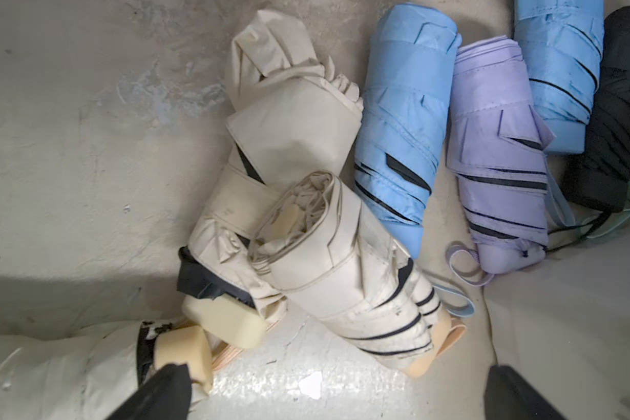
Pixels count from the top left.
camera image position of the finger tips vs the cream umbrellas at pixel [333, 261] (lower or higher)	lower
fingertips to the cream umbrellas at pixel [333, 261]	6.6 cm
